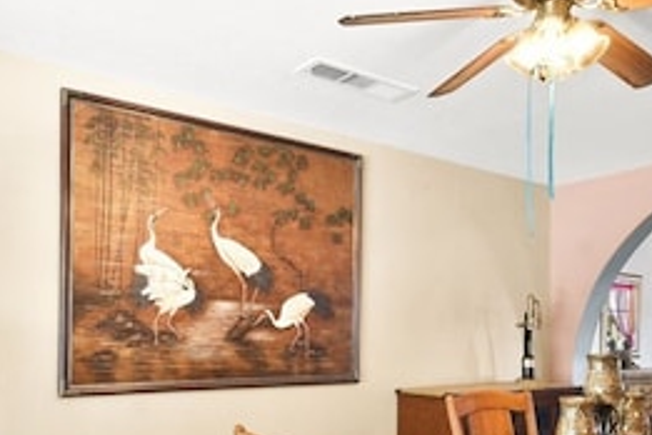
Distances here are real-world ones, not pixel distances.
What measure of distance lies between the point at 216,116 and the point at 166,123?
0.85ft

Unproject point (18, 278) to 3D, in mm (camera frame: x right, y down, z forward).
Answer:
(-1177, 259, 2830)

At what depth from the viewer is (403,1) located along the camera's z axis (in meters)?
2.38

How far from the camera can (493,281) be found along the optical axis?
14.5 ft

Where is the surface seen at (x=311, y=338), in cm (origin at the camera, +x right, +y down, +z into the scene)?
(-7, 63, 353)

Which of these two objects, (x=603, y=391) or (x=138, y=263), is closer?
(x=603, y=391)

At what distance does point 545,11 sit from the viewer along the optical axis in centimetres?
188

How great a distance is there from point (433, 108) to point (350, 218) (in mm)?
737

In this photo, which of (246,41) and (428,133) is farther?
(428,133)

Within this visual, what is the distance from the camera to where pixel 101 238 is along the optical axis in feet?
9.83

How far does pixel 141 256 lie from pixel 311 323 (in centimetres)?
92

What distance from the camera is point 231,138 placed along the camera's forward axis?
11.2 ft

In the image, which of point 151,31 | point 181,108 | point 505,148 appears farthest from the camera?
point 505,148

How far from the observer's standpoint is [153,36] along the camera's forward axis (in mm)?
2761

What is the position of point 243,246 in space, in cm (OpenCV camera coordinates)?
(-38, 16, 336)

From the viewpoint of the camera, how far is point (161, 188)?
3177 mm

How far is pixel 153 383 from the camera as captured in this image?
3039 mm

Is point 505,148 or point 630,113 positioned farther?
point 505,148

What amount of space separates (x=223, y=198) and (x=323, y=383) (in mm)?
1064

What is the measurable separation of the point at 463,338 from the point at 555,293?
883 mm

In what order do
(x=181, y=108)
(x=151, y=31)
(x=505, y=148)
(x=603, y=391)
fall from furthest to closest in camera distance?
(x=505, y=148) > (x=181, y=108) > (x=151, y=31) > (x=603, y=391)

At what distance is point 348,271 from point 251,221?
0.62 meters

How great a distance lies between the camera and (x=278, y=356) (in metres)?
3.41
